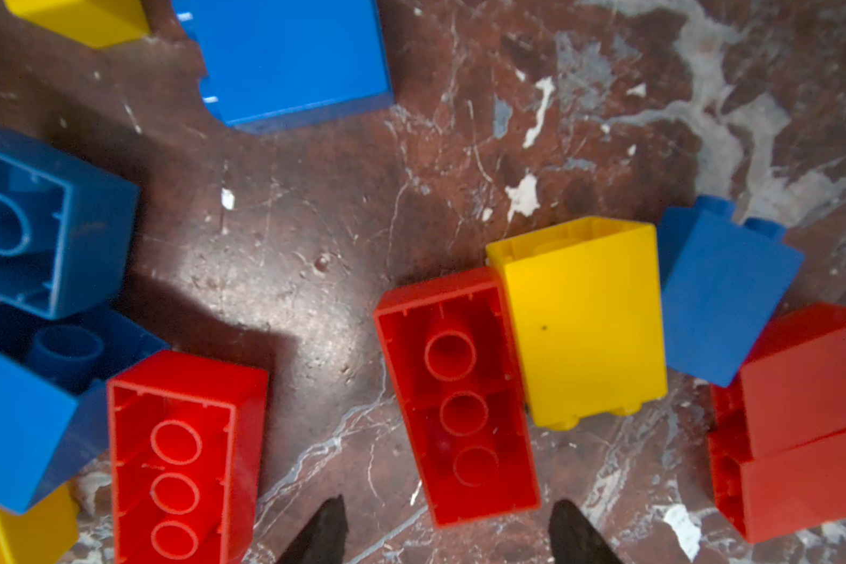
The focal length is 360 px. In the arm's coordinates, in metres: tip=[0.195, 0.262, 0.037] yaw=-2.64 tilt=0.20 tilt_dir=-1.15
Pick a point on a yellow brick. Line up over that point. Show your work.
Yellow brick: at (97, 15)
Where the gripper would land: (447, 486)
Gap right in the picture: about -0.077 m
Gap up in the picture: about 0.109 m
Picture right, in the arm's axes = (cos(yaw), sin(yaw)) = (cos(-2.64), sin(-2.64)) = (-0.877, -0.481)
Picture up, in the arm's axes = (-sin(yaw), cos(yaw)) = (0.481, -0.877)
Move = gap right * picture right + gap up * picture up = -0.077 * (-0.877, -0.481) + 0.109 * (0.481, -0.877) = (0.120, -0.059) m
Goal = tip + move = (0.195, 0.262) + (0.120, -0.059) = (0.315, 0.203) m
Distance to move = sqrt(0.120^2 + (-0.059)^2) = 0.134 m
Lined up already (within 0.02 m)? 0.134 >= 0.02, so no
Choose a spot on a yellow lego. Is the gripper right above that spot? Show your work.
Yellow lego: at (579, 271)
Where the gripper would land: (447, 486)
Gap right in the picture: about 0.028 m
Gap up in the picture: about 0.061 m
Picture right, in the arm's axes = (cos(yaw), sin(yaw)) = (cos(-2.64), sin(-2.64)) = (-0.877, -0.481)
Picture up, in the arm's axes = (-sin(yaw), cos(yaw)) = (0.481, -0.877)
Move = gap right * picture right + gap up * picture up = 0.028 * (-0.877, -0.481) + 0.061 * (0.481, -0.877) = (0.005, -0.067) m
Goal = tip + move = (0.195, 0.262) + (0.005, -0.067) = (0.200, 0.195) m
Distance to move = sqrt(0.005^2 + (-0.067)^2) = 0.067 m
Lined up (within 0.02 m)? 0.067 >= 0.02, so no
